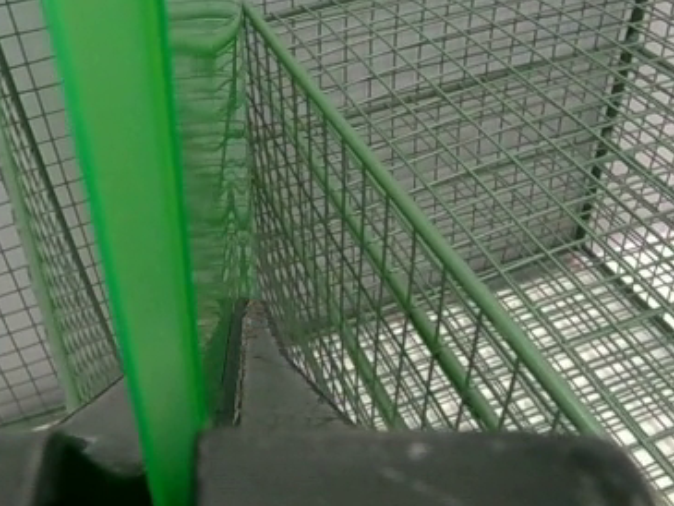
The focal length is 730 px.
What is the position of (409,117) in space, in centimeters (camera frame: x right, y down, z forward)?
(3.7, -7.1, 38.4)

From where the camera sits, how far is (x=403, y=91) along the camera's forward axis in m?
0.37

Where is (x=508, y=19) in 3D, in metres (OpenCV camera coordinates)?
(0.083, -0.115, 0.362)

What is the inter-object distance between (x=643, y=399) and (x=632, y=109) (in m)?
0.16

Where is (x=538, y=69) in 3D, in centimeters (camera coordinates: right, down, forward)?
(10.2, -9.5, 38.3)

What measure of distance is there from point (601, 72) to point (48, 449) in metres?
0.41

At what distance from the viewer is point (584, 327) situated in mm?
437

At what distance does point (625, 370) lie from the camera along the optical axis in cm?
42.3

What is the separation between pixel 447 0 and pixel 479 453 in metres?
0.34

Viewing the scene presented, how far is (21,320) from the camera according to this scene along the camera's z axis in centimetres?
36.9

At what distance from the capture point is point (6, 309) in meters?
0.36

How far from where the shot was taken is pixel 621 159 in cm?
44.2

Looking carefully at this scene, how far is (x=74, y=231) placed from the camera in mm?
344

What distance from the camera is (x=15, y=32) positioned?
0.28m

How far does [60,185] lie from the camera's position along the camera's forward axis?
12.95 inches
